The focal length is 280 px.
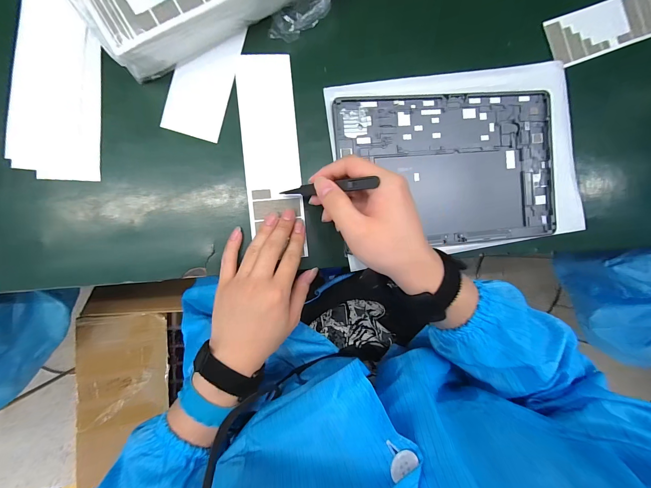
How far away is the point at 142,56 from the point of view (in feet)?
0.827

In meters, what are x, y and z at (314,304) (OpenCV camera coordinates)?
(-0.017, 0.092, 0.425)

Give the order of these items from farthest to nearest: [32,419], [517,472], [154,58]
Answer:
1. [32,419]
2. [154,58]
3. [517,472]

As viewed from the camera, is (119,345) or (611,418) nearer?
(611,418)

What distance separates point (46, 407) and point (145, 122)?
118.8 cm

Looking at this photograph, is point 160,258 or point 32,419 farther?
point 32,419

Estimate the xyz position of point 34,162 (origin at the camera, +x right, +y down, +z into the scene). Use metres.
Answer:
(-0.286, -0.080, 0.274)

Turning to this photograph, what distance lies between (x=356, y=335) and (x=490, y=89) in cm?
35.1

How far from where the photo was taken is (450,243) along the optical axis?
32.0cm

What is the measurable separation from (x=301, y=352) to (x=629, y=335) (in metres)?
0.771

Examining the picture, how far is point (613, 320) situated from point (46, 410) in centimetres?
165.2

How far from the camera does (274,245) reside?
27.5cm

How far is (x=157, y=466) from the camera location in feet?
0.827

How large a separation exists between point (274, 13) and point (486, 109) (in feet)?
0.836

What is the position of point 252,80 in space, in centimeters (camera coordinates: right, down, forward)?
(-7.7, -17.3, 29.5)

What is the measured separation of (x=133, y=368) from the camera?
0.728 meters

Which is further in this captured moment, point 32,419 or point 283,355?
point 32,419

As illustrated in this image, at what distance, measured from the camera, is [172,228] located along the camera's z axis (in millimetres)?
290

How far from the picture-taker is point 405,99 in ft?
1.010

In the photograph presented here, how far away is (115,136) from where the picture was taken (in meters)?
0.283

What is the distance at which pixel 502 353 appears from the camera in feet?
0.809

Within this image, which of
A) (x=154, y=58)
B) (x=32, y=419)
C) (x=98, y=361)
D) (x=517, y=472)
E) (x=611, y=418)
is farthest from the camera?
(x=32, y=419)

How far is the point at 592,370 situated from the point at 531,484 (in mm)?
187
